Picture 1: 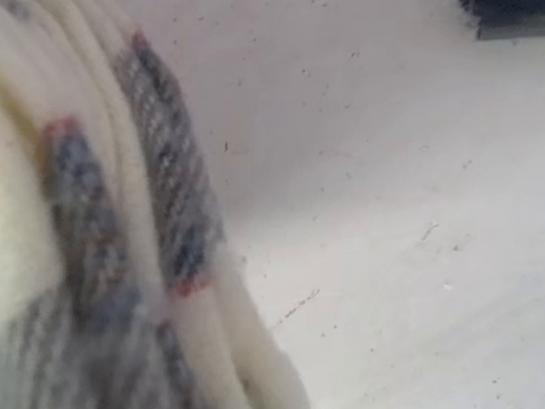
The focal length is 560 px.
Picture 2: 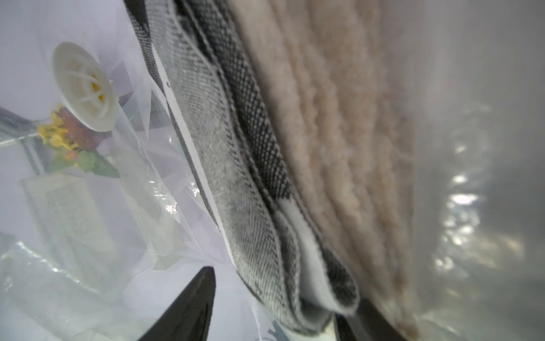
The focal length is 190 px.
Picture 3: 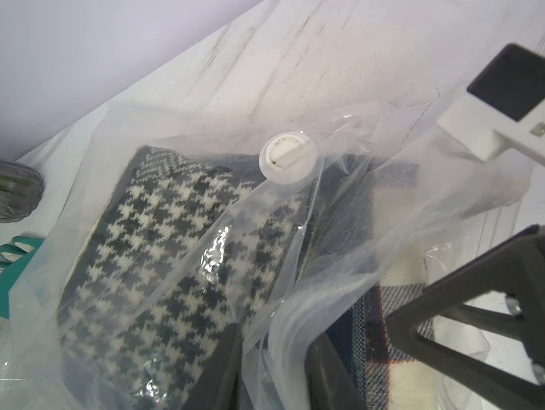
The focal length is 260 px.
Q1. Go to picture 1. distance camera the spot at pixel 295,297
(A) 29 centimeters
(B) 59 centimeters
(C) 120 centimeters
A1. (A) 29 centimeters

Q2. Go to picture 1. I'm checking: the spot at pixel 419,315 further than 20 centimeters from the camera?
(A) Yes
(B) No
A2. (A) Yes

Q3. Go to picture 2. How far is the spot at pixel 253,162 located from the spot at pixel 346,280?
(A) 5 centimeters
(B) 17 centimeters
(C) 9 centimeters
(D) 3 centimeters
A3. (A) 5 centimeters

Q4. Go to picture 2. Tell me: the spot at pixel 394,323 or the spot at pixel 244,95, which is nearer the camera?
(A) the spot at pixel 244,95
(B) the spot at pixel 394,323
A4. (A) the spot at pixel 244,95

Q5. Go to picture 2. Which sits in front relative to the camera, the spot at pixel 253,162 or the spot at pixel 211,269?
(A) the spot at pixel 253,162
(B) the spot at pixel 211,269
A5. (A) the spot at pixel 253,162

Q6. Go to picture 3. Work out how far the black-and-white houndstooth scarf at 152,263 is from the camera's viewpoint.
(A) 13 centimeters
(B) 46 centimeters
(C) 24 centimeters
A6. (C) 24 centimeters

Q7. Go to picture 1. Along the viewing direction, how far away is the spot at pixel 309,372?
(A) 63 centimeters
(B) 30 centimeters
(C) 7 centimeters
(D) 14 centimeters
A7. (B) 30 centimeters

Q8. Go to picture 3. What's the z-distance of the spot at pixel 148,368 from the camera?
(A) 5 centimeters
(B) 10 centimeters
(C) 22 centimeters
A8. (C) 22 centimeters

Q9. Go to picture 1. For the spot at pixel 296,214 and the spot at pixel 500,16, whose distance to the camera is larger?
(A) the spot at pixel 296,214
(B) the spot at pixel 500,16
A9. (A) the spot at pixel 296,214

